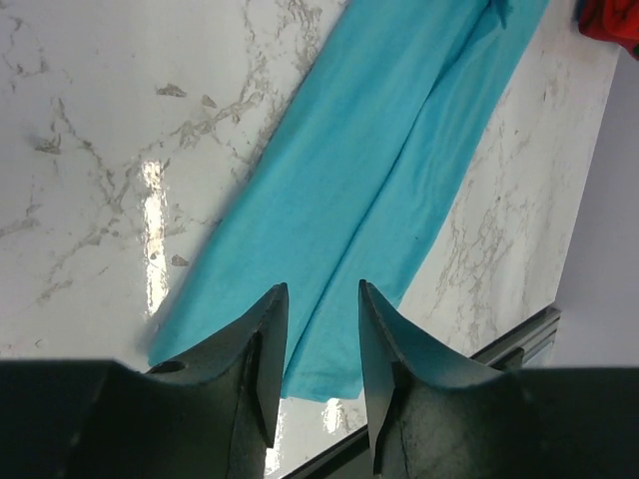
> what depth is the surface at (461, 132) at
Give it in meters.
It's about 0.371 m away.
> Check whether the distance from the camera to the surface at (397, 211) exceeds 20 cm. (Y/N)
Y.
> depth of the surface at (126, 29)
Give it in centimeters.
Looks like 17.7 cm.
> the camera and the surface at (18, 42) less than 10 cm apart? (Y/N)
N.
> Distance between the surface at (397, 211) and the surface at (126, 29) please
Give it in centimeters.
About 23.5 cm apart.
